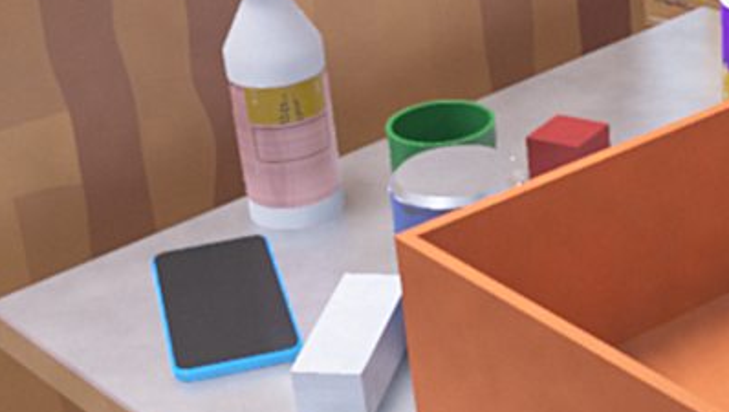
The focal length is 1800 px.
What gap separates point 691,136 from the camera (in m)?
0.98

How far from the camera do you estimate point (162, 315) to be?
42.74 inches

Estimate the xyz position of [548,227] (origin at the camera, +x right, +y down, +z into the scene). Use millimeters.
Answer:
(97, 11, 941)

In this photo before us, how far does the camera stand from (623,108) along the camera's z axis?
1299mm

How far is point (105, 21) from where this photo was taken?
1.23 metres

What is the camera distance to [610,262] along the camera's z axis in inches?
38.41

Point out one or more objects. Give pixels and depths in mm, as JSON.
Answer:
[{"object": "bottle", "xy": [281, 105], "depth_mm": 1148}, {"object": "block", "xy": [350, 352], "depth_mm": 967}]

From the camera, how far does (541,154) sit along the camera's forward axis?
117.5 centimetres

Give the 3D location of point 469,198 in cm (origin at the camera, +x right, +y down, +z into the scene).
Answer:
(5.6, -0.4, 94.8)

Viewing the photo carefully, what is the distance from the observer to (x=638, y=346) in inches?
39.21

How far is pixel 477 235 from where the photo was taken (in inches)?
36.04
